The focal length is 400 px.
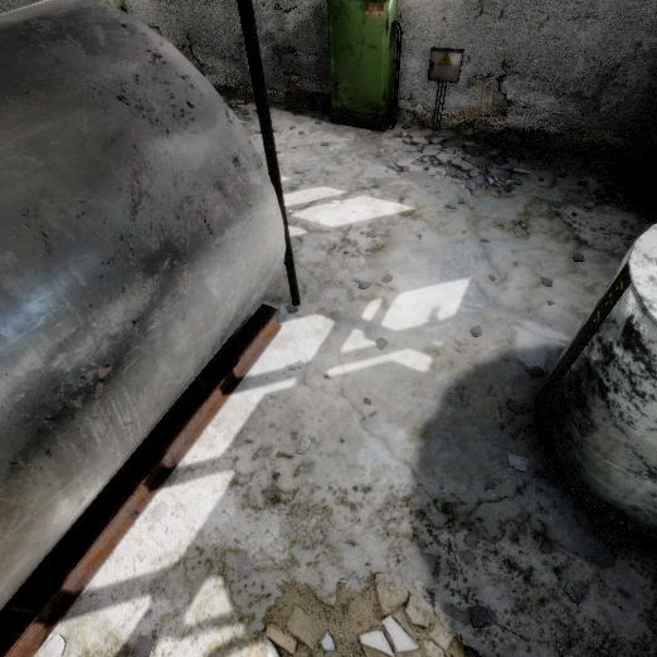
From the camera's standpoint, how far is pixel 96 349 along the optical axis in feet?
8.55

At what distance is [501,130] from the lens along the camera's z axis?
27.5ft

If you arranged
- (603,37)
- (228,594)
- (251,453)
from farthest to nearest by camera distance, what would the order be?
(603,37) > (251,453) > (228,594)

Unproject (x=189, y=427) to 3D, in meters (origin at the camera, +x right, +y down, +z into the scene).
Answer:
(-1.60, 1.12, 4.61)

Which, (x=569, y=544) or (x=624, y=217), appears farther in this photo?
(x=624, y=217)

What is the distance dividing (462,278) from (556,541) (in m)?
3.46

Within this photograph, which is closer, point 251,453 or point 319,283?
point 251,453

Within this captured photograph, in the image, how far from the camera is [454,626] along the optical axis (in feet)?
11.7

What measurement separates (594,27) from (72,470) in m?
9.39

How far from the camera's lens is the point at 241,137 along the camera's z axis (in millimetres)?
3383

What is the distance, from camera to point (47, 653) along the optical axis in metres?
3.52

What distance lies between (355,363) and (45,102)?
3998 mm

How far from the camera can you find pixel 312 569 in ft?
12.6

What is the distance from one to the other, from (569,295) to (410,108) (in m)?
5.69

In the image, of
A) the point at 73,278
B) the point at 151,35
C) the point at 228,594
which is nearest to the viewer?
the point at 73,278

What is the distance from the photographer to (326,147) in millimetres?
8779

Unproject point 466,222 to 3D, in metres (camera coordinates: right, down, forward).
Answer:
(2.33, -1.83, 6.88)

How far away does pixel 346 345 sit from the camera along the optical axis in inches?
213

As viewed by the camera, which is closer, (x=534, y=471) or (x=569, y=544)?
(x=569, y=544)

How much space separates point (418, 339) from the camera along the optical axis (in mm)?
5416

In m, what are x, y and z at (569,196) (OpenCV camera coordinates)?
(4.21, -2.33, 7.15)

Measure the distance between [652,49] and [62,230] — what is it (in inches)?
351

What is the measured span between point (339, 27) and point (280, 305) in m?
6.18
